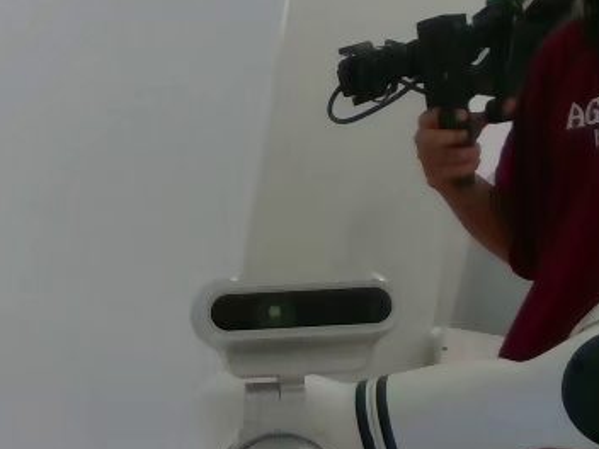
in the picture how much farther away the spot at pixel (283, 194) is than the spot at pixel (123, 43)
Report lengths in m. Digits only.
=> 0.882
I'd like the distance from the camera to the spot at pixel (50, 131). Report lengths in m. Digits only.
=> 0.847
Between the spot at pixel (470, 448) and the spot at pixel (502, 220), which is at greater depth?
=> spot at pixel (502, 220)
